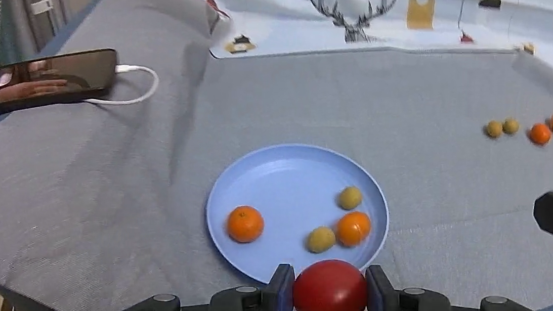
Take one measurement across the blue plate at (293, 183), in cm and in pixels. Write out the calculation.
Physical size ≈ 20.3 cm
Opposite edges: (206, 224), (384, 197)
Size in the image = √((384 - 206)² + (224 - 197)²) = 180 px
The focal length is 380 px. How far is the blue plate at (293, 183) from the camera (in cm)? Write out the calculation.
Distance from the camera = focal length · physical size / size in the image = 380 · 20.3 / 180 = 42.9 cm
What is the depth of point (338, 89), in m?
0.62
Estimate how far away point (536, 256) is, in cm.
42.7
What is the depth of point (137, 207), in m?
0.33
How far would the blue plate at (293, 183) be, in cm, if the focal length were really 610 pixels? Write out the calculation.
Distance from the camera = focal length · physical size / size in the image = 610 · 20.3 / 180 = 68.8 cm
